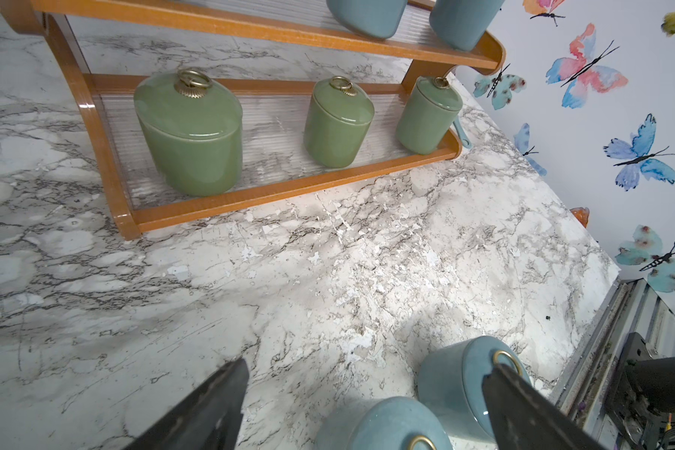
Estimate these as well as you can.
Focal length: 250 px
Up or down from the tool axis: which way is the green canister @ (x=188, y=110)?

up

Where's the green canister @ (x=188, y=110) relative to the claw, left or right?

left

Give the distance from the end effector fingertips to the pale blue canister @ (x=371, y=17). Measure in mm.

258

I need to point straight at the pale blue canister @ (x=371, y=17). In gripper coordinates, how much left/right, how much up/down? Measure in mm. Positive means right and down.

7, -143

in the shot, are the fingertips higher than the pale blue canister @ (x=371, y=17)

no

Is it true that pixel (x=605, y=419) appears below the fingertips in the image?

yes

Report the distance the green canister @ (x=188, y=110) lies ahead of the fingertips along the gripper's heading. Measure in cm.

14.6

